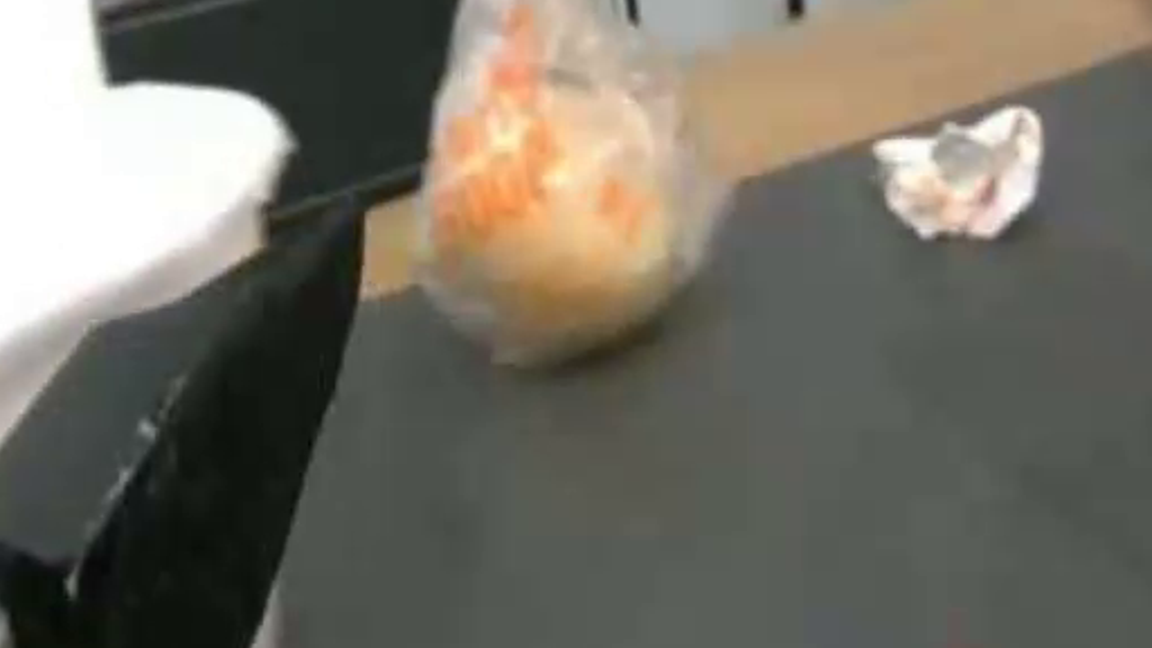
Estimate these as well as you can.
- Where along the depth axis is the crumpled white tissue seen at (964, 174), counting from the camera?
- 38.1 centimeters
